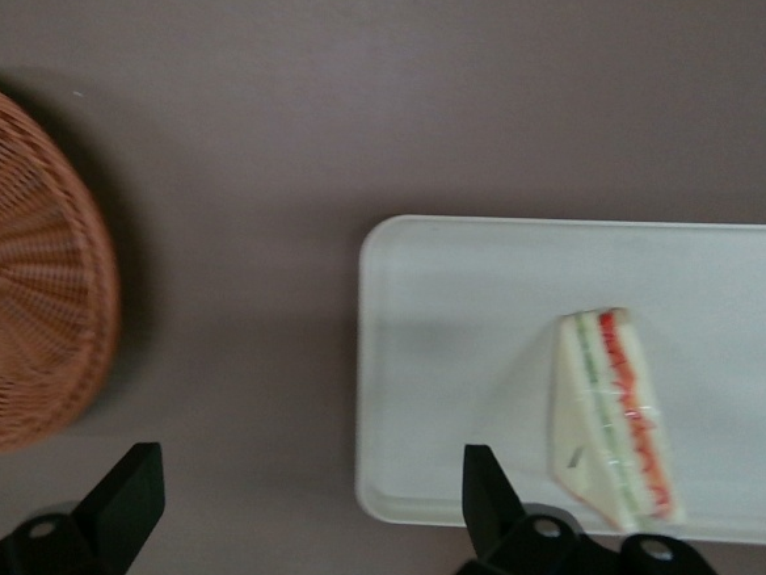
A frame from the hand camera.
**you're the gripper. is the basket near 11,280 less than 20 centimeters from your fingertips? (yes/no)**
no

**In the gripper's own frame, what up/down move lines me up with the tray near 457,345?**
3.2 centimeters down

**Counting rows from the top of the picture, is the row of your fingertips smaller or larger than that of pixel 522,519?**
smaller

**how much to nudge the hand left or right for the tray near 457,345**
9.2 centimeters to the right

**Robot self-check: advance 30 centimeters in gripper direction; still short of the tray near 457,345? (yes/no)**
no

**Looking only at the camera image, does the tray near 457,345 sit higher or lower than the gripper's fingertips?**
higher

